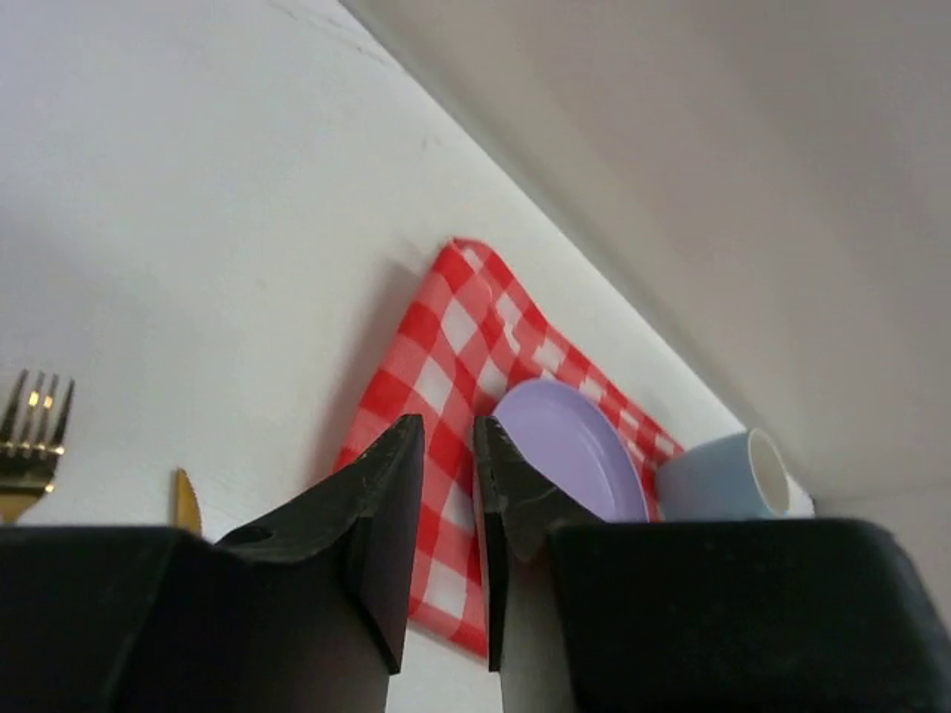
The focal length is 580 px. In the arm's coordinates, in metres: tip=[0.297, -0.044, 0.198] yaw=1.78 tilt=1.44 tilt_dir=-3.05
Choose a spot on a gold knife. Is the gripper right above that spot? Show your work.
Gold knife: at (186, 504)
Where the gripper would land: (198, 547)
Offset right in the picture ≈ -0.010 m
Offset up in the picture ≈ 0.019 m
Picture right, in the arm's axes = (cos(yaw), sin(yaw)) = (cos(1.78), sin(1.78)) = (-0.208, 0.978)
Picture up, in the arm's axes = (-sin(yaw), cos(yaw)) = (-0.978, -0.208)
Move = offset right × picture right + offset up × picture up = -0.010 × (-0.208, 0.978) + 0.019 × (-0.978, -0.208) = (-0.017, -0.014) m
Target = tip + move = (0.297, -0.044) + (-0.017, -0.014) = (0.280, -0.058) m
Distance to move = √((-0.017)² + (-0.014)²) = 0.022 m
Lined up (within 0.02 m)? 0.022 ≥ 0.02, so no
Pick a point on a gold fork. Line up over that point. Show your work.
Gold fork: at (31, 453)
Where the gripper would land: (198, 547)
Offset right in the picture ≈ -0.077 m
Offset up in the picture ≈ 0.029 m
Picture right, in the arm's axes = (cos(yaw), sin(yaw)) = (cos(1.78), sin(1.78)) = (-0.208, 0.978)
Picture up, in the arm's axes = (-sin(yaw), cos(yaw)) = (-0.978, -0.208)
Move = offset right × picture right + offset up × picture up = -0.077 × (-0.208, 0.978) + 0.029 × (-0.978, -0.208) = (-0.012, -0.081) m
Target = tip + move = (0.297, -0.044) + (-0.012, -0.081) = (0.285, -0.125) m
Distance to move = √((-0.012)² + (-0.081)²) = 0.082 m
Lined up before the move (within 0.02 m)? 0.082 ≥ 0.02, so no
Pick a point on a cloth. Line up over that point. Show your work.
Cloth: at (473, 337)
Where the gripper would land: (198, 547)
Offset right in the picture ≈ 0.147 m
Offset up in the picture ≈ 0.163 m
Picture right, in the arm's axes = (cos(yaw), sin(yaw)) = (cos(1.78), sin(1.78)) = (-0.208, 0.978)
Picture up, in the arm's axes = (-sin(yaw), cos(yaw)) = (-0.978, -0.208)
Move = offset right × picture right + offset up × picture up = 0.147 × (-0.208, 0.978) + 0.163 × (-0.978, -0.208) = (-0.190, 0.110) m
Target = tip + move = (0.297, -0.044) + (-0.190, 0.110) = (0.107, 0.066) m
Distance to move = √((-0.190)² + 0.110²) = 0.220 m
Lined up before the move (within 0.02 m)? 0.220 ≥ 0.02, so no
